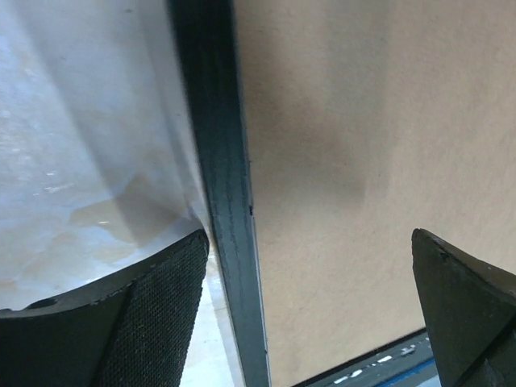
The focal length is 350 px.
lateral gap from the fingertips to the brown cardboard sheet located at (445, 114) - right 6.5 centimetres
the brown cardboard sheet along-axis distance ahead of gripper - 5.4 centimetres
